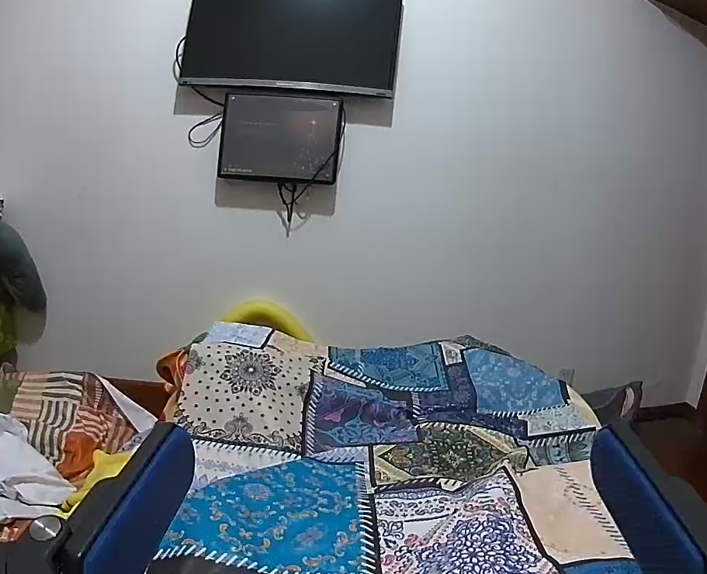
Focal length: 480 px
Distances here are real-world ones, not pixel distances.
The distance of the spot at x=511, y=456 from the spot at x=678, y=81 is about 2.0 m.
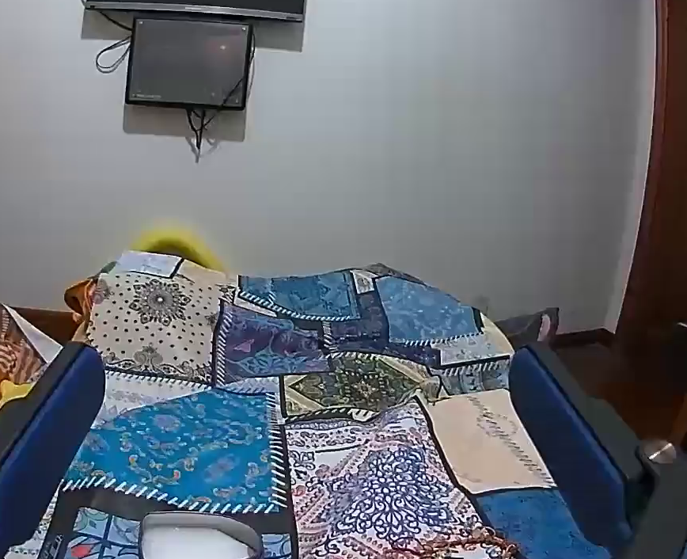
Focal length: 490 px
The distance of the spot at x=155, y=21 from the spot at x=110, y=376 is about 1.2 m.
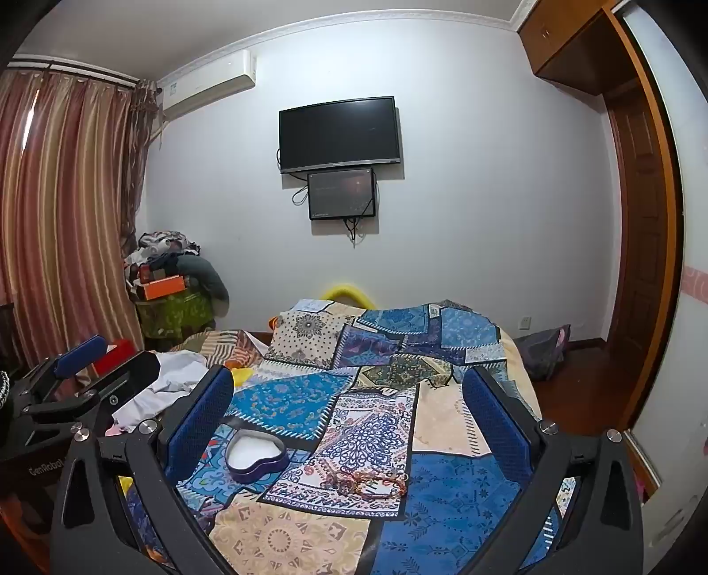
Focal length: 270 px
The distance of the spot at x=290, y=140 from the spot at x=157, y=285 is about 1.2 m.
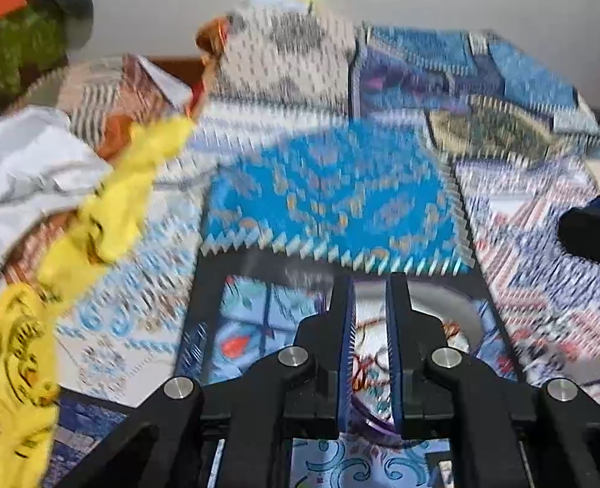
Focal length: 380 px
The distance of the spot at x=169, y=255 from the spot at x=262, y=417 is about 0.2 m.
